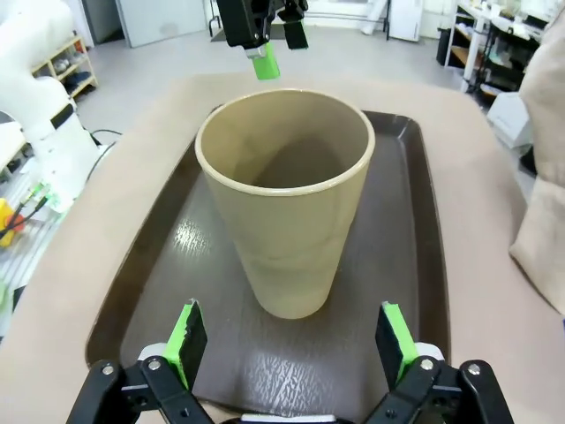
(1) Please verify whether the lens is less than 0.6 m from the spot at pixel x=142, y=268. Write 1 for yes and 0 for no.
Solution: 1
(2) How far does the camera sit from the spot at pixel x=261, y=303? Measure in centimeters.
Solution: Approximately 25.6 cm
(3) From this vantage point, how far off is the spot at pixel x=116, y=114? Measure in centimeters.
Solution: Approximately 224.9 cm
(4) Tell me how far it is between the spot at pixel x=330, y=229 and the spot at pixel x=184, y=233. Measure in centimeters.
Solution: Approximately 20.9 cm
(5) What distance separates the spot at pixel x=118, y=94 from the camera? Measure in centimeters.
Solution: Approximately 248.1 cm
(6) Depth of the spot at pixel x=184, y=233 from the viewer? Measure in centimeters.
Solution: Approximately 32.1 cm
